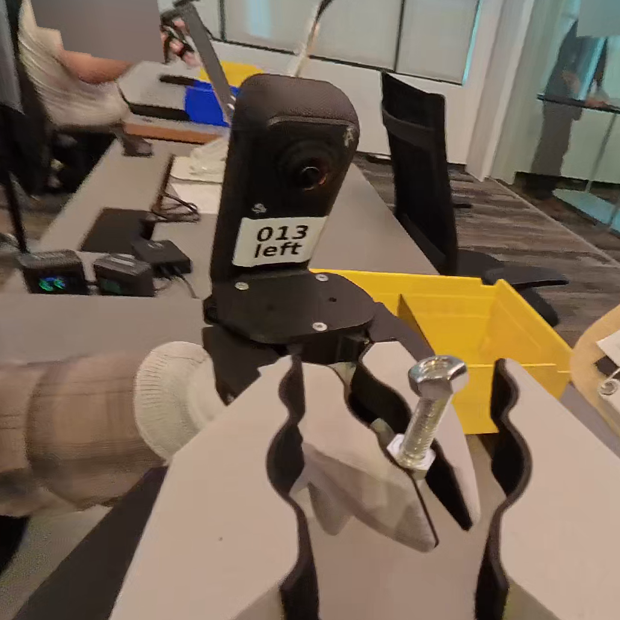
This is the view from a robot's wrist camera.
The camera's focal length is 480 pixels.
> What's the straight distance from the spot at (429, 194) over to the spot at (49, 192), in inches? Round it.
Best guess: 67 inches.
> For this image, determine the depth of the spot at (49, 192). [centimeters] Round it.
Estimated at 237 centimeters.
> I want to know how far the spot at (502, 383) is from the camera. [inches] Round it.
Depth: 5 inches.
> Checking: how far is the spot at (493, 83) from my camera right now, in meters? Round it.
The depth is 5.01 meters.
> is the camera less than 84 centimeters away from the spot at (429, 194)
no
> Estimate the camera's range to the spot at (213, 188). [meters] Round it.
1.44 meters from the camera.
